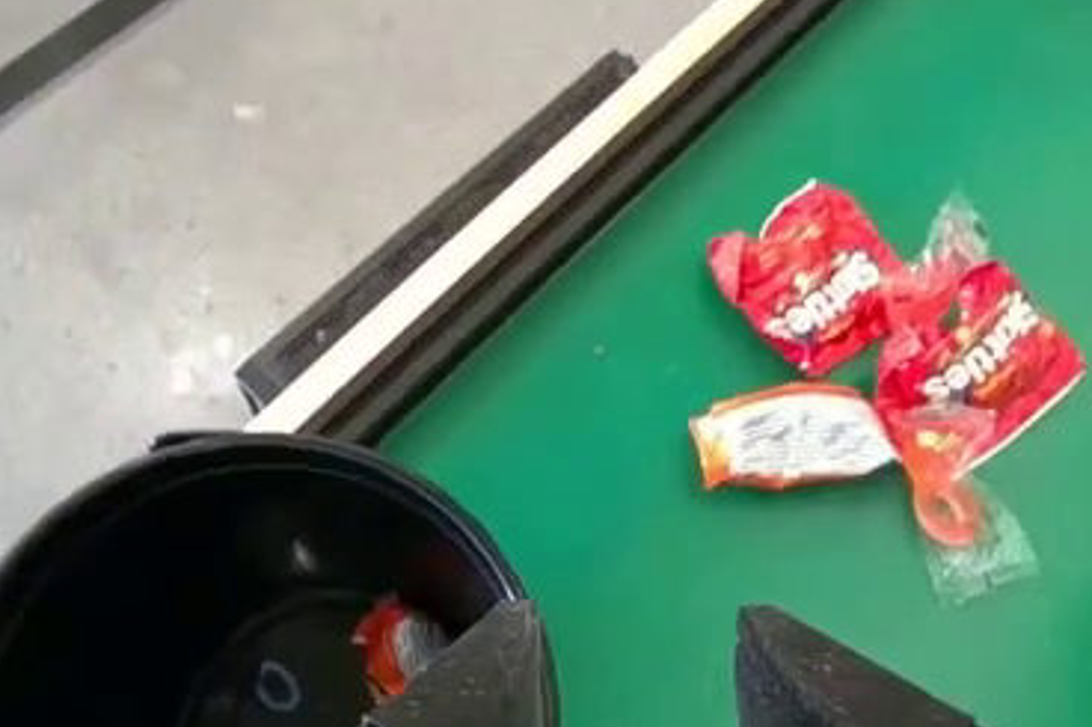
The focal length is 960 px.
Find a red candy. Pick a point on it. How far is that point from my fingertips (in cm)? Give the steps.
Where the fingertips would meet: pixel (643, 646), depth ≈ 11.0 cm
Red candy: pixel (799, 274), depth ≈ 38.6 cm
Ahead = object depth − fingertip depth = 38.6 − 11.0 = 27.6 cm
Right of the fingertips ≈ 8.8 cm
Down from the fingertips ≈ -10.1 cm
Total distance = √(ahead² + right² + down²) = √(27.6² + 8.8² + (-10.1)²) = 30.7 cm
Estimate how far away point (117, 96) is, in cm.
140.8
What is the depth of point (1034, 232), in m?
0.41
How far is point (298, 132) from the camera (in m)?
1.39
